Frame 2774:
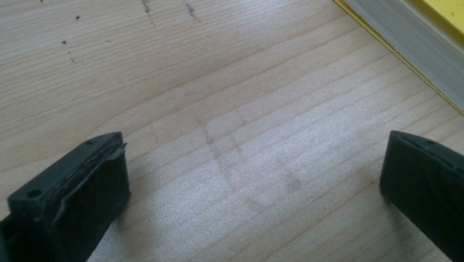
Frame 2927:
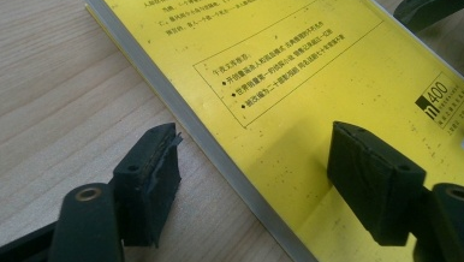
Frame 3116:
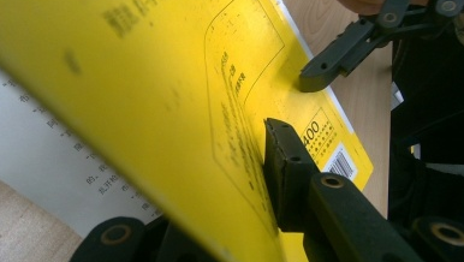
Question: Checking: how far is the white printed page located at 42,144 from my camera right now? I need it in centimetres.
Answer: around 13.3 cm

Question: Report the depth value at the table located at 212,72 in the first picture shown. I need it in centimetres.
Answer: around 11.9 cm

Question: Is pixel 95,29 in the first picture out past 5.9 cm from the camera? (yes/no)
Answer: yes

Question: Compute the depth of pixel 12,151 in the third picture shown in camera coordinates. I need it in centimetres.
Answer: around 12.6 cm

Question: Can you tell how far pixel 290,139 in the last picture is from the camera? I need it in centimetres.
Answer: around 9.1 cm

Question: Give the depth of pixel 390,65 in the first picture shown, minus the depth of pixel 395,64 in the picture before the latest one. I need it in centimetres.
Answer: -2.2 cm

